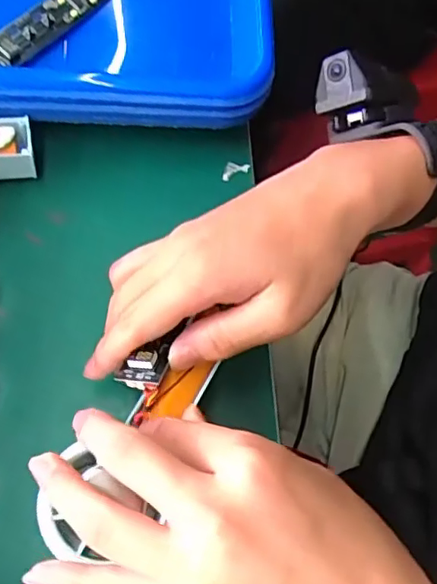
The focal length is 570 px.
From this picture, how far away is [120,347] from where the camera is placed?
0.898 ft

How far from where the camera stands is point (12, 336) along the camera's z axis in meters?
0.32

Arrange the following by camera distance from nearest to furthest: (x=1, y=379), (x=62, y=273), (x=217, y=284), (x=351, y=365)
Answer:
1. (x=217, y=284)
2. (x=1, y=379)
3. (x=62, y=273)
4. (x=351, y=365)

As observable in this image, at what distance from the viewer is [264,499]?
19.0cm

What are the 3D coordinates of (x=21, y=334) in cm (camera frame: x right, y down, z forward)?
(-11.1, 2.4, 32.0)

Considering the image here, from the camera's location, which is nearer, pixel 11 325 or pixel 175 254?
pixel 175 254

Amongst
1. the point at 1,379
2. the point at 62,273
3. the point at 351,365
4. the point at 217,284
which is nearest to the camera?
the point at 217,284

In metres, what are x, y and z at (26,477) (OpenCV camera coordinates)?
(-0.102, 0.098, 0.298)

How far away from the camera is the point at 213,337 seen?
267 millimetres

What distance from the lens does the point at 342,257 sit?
27.2cm

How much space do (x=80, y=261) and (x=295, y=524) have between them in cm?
21.6

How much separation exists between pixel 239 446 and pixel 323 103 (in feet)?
0.66

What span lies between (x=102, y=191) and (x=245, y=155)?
94 mm

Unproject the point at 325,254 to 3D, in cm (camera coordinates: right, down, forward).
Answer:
(4.9, -1.7, 26.4)

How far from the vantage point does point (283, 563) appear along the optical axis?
186 millimetres

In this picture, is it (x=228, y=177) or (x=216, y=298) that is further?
(x=228, y=177)

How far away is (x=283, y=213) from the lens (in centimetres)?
26.1

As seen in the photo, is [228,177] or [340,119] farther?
[228,177]

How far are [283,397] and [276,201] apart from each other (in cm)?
25.2

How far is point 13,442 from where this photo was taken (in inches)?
11.83

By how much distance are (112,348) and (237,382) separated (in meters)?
0.08

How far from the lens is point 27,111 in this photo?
327mm

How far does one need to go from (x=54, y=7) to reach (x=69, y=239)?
14.3 cm
